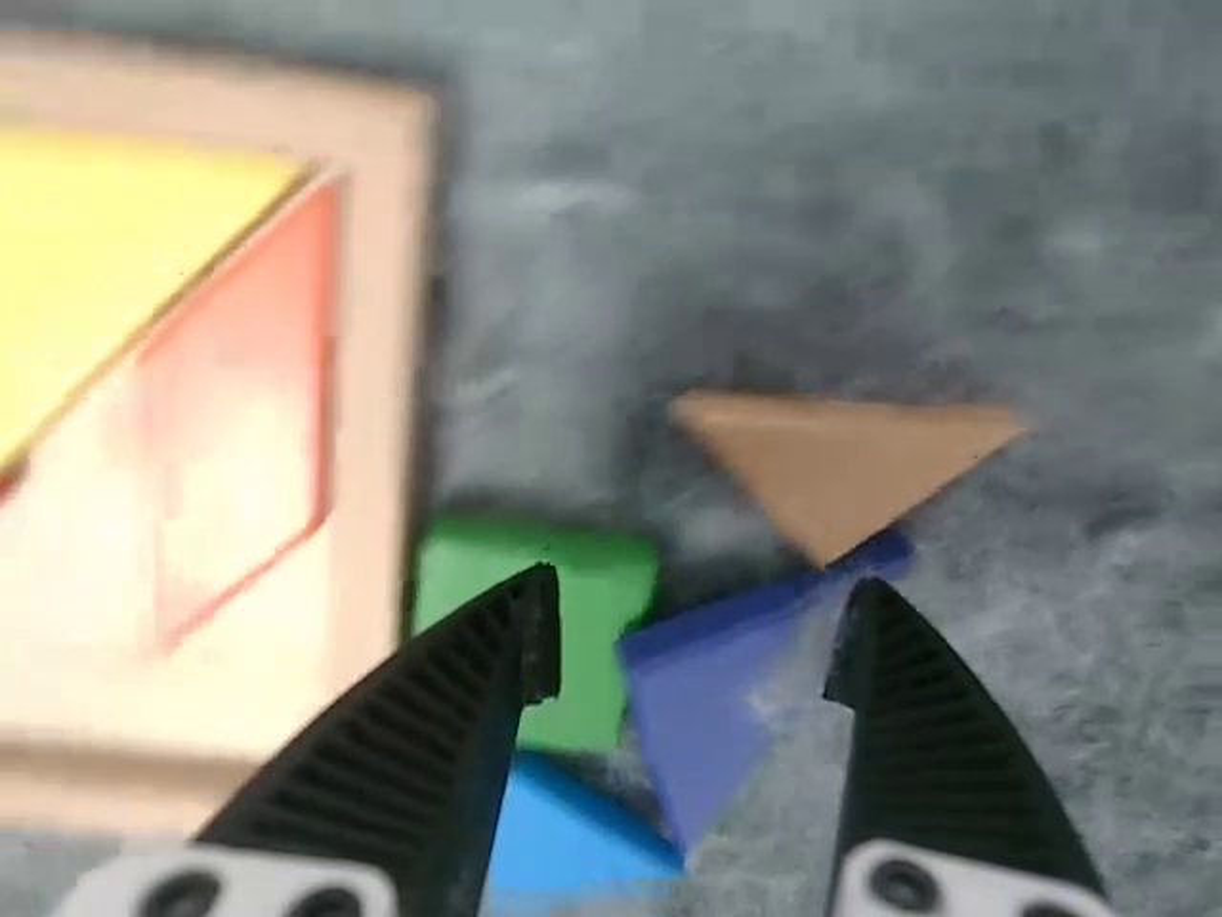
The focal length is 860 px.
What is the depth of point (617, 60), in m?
0.113
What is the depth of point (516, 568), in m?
0.132
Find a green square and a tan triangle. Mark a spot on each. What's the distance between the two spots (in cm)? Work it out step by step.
Green square: at (594, 631), depth ≈ 13.5 cm
Tan triangle: at (841, 461), depth ≈ 12.4 cm
Offset across the image ≈ 4.5 cm
Depth offset = 13.5 - 12.4 = 1.1 cm
Distance = √(offset across the image² + depth offset²) = √(4.5² + 1.1²) = 4.6 cm
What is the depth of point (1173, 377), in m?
0.127
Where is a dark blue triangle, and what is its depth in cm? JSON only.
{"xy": [716, 669], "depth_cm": 13.2}
